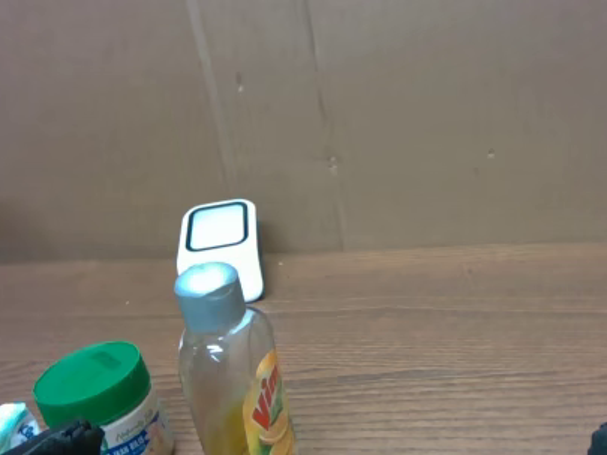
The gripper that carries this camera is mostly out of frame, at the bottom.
How far does the arm still need to advance before the fingertips are even with the teal packet? Use a full sentence.

The axial distance from the jaws to the teal packet is 6.2 inches.

Which way should I jog the tool to line it up with the teal packet, left or right? Use a full sentence.

For alignment with the teal packet, the direction of travel is left.

